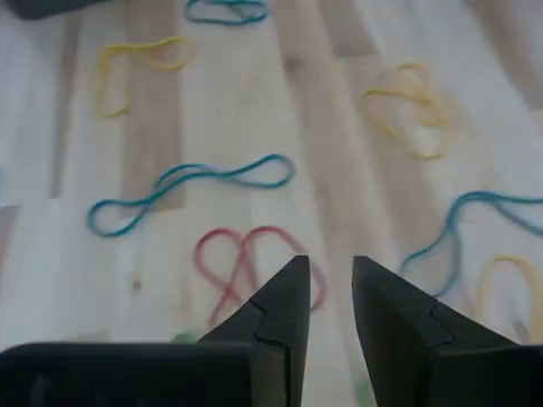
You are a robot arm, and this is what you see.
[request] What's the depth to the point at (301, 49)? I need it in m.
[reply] 0.319
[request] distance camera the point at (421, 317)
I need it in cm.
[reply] 6.7
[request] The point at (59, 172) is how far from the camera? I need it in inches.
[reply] 11.1
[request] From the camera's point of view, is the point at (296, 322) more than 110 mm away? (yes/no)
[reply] No.
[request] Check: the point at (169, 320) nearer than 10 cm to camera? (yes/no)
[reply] No.
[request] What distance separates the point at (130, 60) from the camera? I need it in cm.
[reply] 33.0
